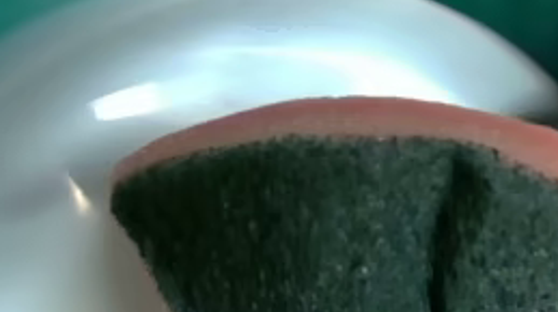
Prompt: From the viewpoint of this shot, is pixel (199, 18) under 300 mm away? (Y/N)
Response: Y

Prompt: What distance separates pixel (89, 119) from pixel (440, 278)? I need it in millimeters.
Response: Around 89 mm

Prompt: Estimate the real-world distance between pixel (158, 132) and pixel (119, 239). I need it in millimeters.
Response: Around 23 mm

